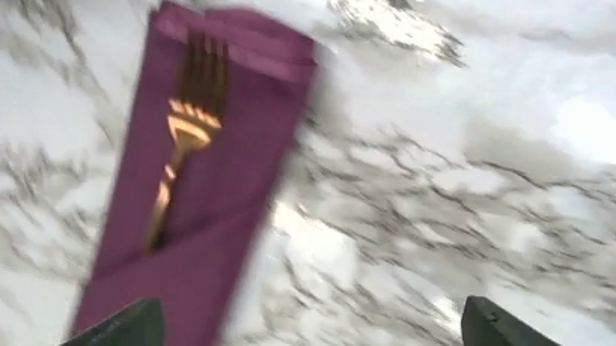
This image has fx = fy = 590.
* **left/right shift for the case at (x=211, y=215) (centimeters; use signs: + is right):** -5.8
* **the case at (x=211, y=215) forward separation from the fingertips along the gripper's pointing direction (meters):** 0.126
